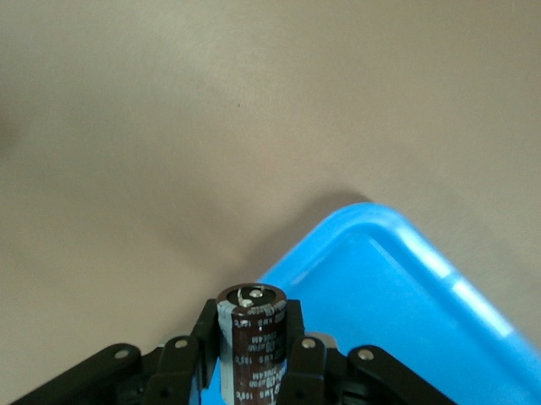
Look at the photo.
* **spatial distance the point at (344, 229) to the point at (86, 50) (inches):** 9
* **further back: the capacitor located at (251, 337) or the point at (96, 294):** point at (96, 294)
* **distance from camera to the point at (509, 188) (inches):** 9
* **the point at (86, 50) z distance from camera (inches):** 10
